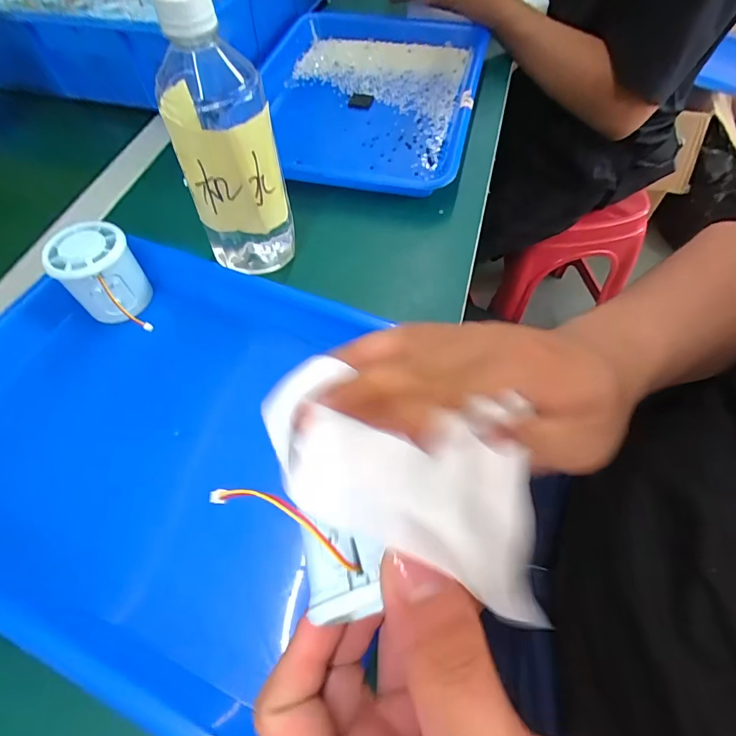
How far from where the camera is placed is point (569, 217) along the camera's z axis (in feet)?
2.556

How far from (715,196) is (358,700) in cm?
161.4

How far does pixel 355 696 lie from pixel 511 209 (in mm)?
693

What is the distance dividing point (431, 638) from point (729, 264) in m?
0.311

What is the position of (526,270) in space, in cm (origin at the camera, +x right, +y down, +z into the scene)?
(32.0, -19.7, 86.4)

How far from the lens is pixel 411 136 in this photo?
46.0cm

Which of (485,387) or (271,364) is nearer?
(485,387)

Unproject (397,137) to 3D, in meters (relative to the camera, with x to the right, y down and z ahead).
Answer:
(0.031, -0.248, 0.462)

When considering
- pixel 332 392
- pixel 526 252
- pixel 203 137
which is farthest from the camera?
pixel 526 252

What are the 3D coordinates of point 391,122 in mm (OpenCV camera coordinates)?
(26, -270, 473)

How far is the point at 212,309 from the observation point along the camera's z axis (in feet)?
1.128

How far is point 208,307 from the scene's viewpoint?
1.129ft

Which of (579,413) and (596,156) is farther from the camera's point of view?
(596,156)

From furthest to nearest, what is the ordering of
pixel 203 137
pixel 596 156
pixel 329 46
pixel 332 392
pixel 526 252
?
pixel 526 252 → pixel 596 156 → pixel 329 46 → pixel 203 137 → pixel 332 392

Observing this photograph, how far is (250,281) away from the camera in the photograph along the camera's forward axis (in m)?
0.333

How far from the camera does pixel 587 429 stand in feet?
0.570

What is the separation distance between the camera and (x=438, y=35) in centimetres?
55.1

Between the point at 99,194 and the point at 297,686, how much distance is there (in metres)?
0.543

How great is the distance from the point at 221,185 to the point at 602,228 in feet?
2.512

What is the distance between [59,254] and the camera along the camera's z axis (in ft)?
0.993

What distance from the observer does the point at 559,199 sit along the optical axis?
0.730 meters

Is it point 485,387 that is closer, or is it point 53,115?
point 485,387
